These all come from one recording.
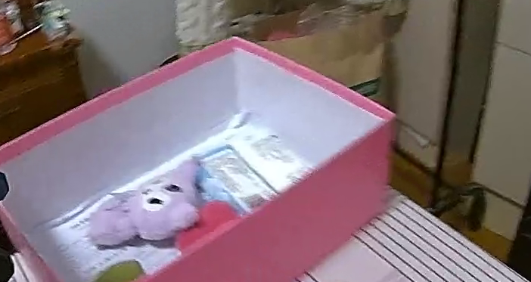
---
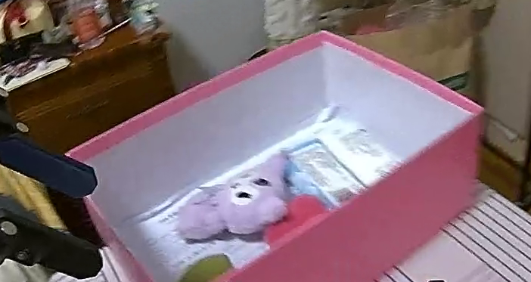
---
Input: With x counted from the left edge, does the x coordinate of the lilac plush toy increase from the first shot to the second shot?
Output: Yes.
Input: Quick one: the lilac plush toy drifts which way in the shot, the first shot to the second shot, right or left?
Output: Right.
